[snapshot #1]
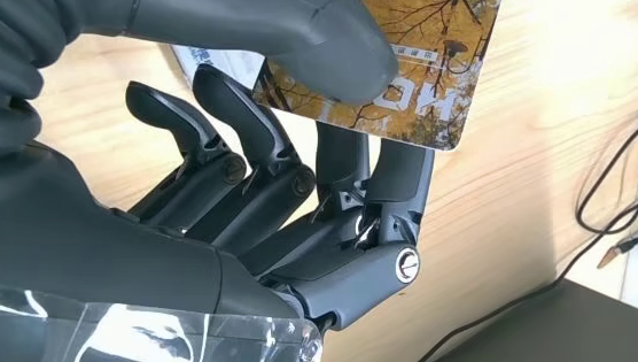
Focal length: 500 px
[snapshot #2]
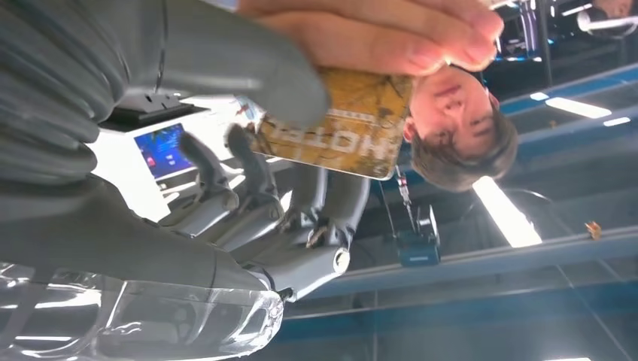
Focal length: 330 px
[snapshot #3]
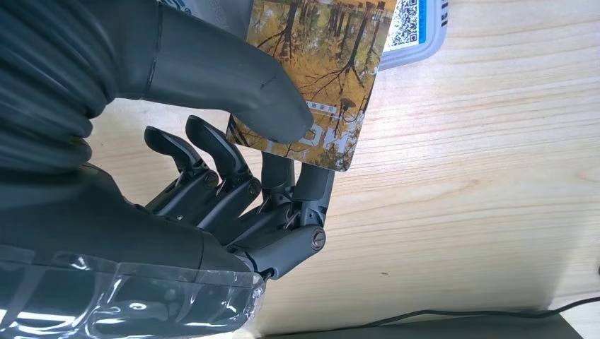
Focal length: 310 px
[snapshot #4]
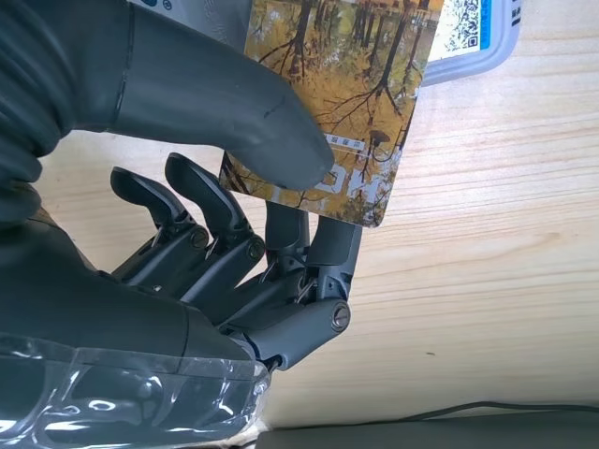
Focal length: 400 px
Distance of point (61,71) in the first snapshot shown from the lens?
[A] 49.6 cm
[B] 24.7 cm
[B]
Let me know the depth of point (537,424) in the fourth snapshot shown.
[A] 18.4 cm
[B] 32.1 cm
[B]
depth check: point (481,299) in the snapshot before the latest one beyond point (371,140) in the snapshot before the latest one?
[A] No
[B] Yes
[B]
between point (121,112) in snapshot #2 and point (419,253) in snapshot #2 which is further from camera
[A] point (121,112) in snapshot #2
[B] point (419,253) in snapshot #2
[B]
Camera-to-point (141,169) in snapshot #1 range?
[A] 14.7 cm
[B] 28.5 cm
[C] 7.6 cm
[B]
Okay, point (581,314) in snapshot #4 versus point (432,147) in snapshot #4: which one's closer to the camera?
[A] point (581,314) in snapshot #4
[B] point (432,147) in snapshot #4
[B]
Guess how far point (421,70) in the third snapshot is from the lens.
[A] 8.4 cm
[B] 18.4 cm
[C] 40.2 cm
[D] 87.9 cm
[B]
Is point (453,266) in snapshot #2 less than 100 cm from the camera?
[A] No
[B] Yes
[A]
